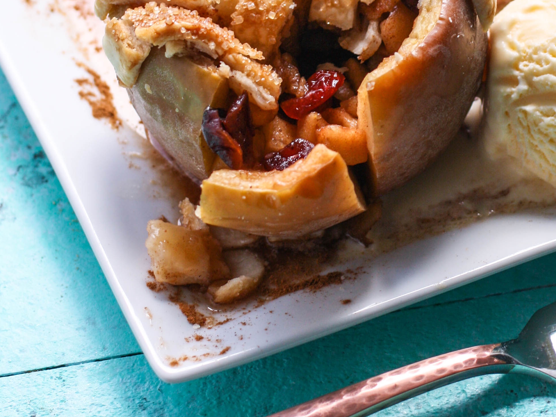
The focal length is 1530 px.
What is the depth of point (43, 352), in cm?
33.2
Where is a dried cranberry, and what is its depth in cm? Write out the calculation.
Pixel: (241, 126)
Opposite edges: (237, 97), (249, 166)
Apparent span = sqrt((249 - 237)^2 + (166 - 97)^2) = 70 px
Real span: about 1.4 cm
Depth = focal length * real span / apparent span = 1530 * 1.4 / 70 = 30.6 cm
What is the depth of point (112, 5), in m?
0.322
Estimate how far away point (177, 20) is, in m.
0.308
